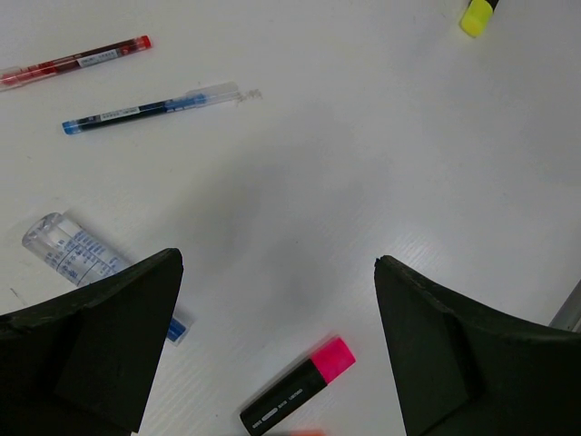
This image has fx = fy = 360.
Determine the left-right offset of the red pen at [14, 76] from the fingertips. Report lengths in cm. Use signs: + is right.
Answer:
-20.5
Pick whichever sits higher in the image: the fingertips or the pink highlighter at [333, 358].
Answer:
the fingertips
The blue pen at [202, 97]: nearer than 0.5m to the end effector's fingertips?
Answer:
yes
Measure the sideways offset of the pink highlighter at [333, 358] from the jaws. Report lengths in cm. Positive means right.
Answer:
+4.2
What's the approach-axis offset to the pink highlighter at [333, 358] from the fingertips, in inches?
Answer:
0.8
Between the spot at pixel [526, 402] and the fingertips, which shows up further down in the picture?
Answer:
the spot at pixel [526, 402]
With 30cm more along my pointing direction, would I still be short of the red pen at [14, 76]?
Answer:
no
